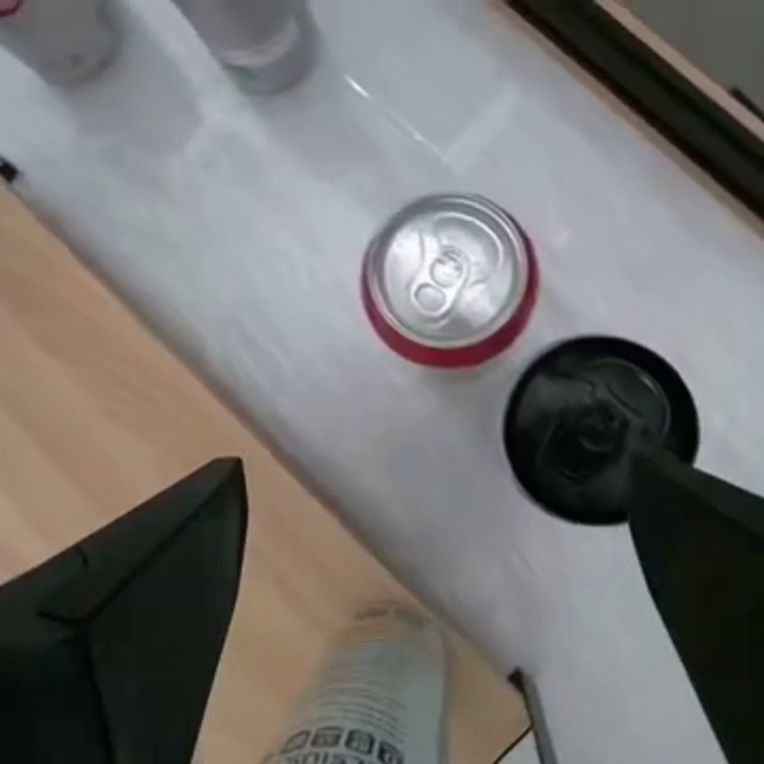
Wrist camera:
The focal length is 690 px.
(1) Suppose the image is mirrored so that its left and right trade places. Is the black can near x=597, y=431 then on the right or left side?
Solution: left
(2) If one person said the tall can near x=450, y=279 is left of the black can near x=597, y=431 and another said the black can near x=597, y=431 is left of the tall can near x=450, y=279, which claim would be right, the first claim or the second claim?
Solution: the first claim
